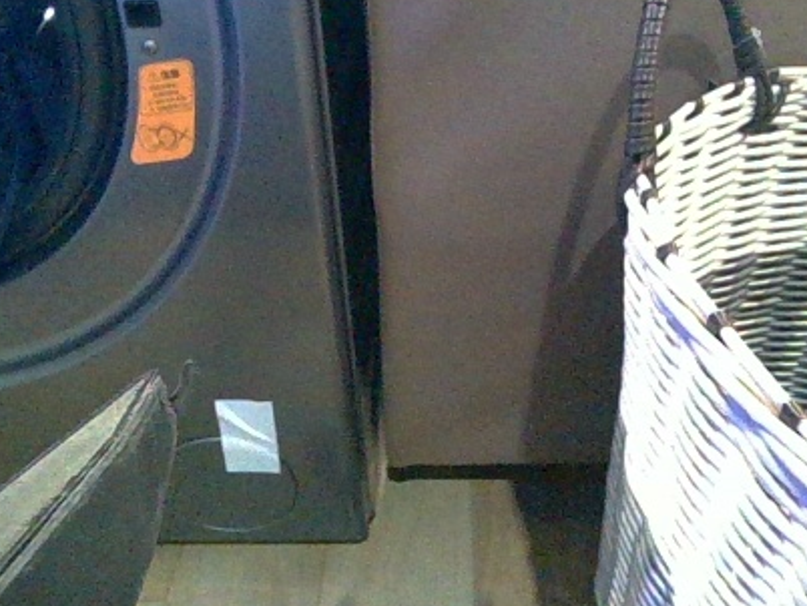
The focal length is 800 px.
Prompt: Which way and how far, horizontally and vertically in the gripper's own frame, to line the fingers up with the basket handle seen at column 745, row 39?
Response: 6.2 inches right, then 2.4 inches down

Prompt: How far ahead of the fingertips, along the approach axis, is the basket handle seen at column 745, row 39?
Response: 12.6 inches

